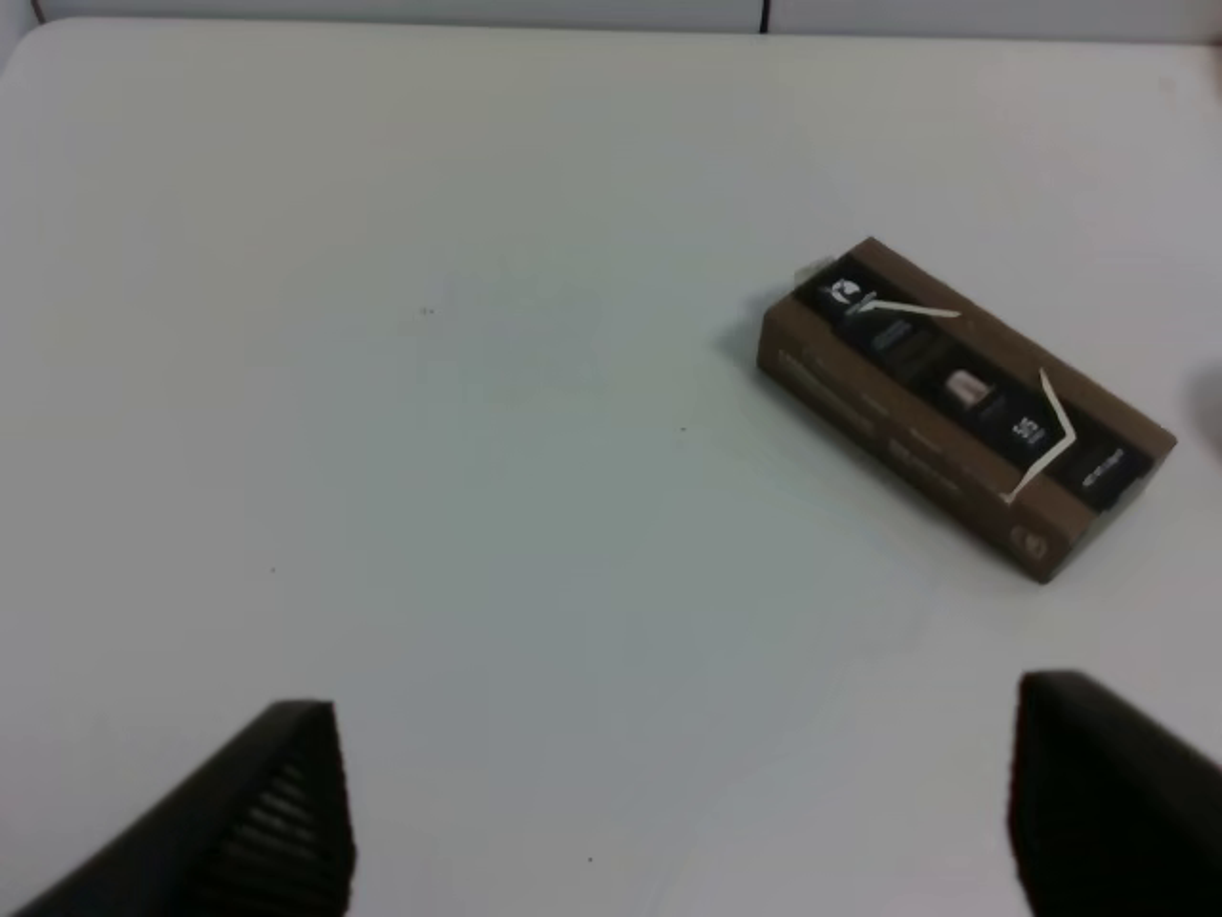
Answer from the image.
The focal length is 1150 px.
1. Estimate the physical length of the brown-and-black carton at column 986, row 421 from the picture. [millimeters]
The overall length of the brown-and-black carton at column 986, row 421 works out to 151 millimeters.
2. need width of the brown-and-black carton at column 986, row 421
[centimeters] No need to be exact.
The brown-and-black carton at column 986, row 421 measures 8 centimeters across.
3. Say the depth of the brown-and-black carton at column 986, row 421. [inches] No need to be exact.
The brown-and-black carton at column 986, row 421 sits 18 inches from the camera.
